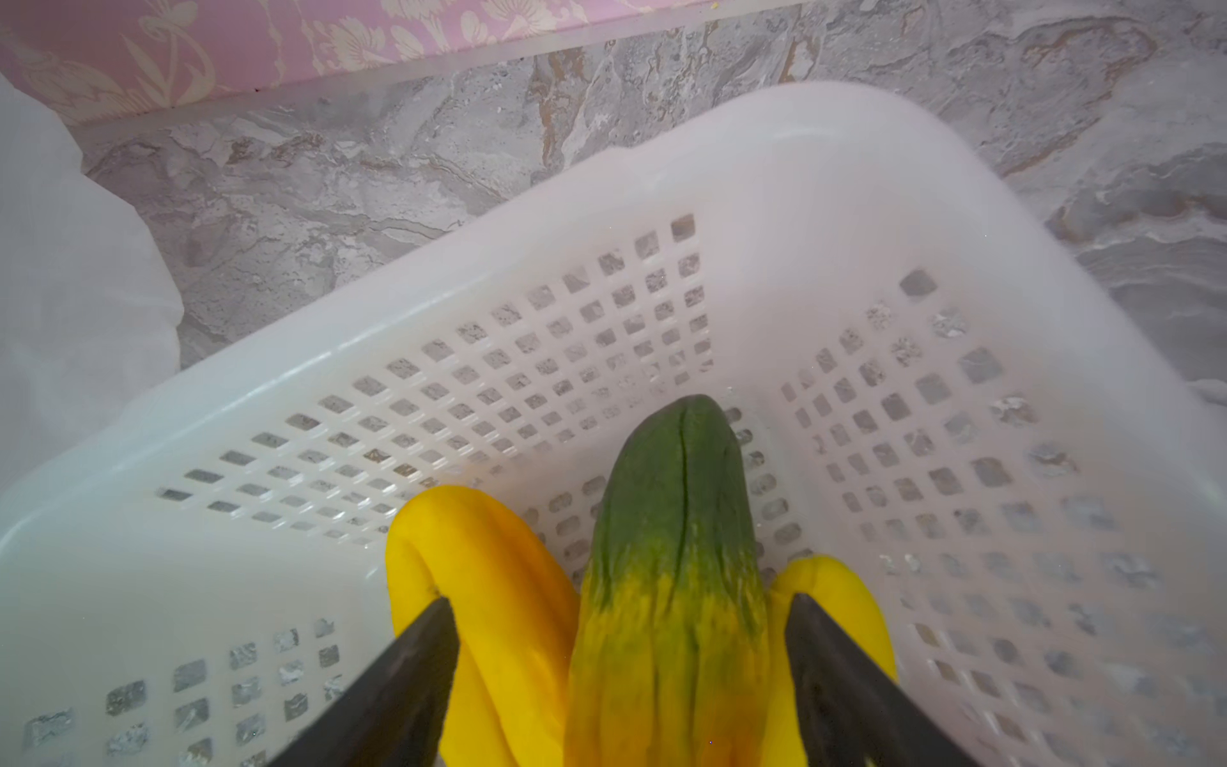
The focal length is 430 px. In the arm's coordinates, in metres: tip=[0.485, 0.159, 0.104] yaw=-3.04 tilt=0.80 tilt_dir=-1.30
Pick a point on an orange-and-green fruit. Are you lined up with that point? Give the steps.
Orange-and-green fruit: pixel (670, 564)
Going straight down, the gripper lands at: (622, 607)
Error right in the picture ≈ 0.012 m
Error up in the picture ≈ 0.010 m
Picture right, in the arm's axes = (cos(yaw), sin(yaw)) = (cos(-3.04), sin(-3.04)) = (-0.995, -0.101)
Picture up, in the arm's axes = (-sin(yaw), cos(yaw)) = (0.101, -0.995)
Move = error right × picture right + error up × picture up = 0.012 × (-0.995, -0.101) + 0.010 × (0.101, -0.995) = (-0.011, -0.011) m
New position = tip + move = (0.485, 0.159) + (-0.011, -0.011) = (0.474, 0.148) m
Length of the move = √((-0.011)² + (-0.011)²) = 0.016 m
Lined up (within 0.02 m)? 0.016 < 0.02, so yes
